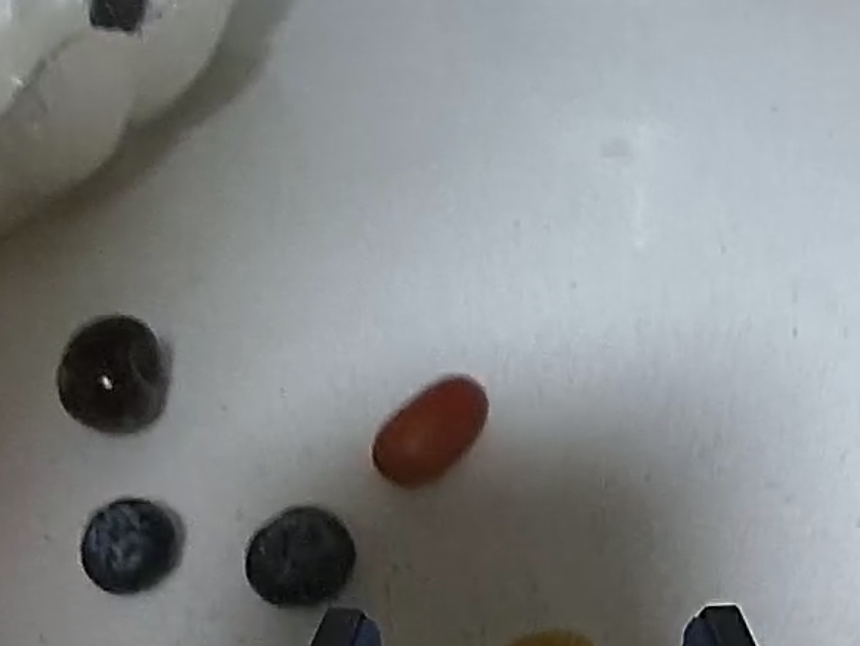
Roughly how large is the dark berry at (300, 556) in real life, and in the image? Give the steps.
Real size ≈ 2.0 cm
Edges: (300, 506), (300, 606)
Apparent size = 606 - 506 = 100 px
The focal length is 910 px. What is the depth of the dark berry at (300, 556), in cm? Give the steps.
Distance from the camera = focal length · real size / apparent size = 910 · 2.0 / 100 = 18.2 cm
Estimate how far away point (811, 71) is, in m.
0.304
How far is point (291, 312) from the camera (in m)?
0.236
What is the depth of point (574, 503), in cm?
19.3
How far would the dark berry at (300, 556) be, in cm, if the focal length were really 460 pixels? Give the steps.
Distance from the camera = focal length · real size / apparent size = 460 · 2.0 / 100 = 9.2 cm
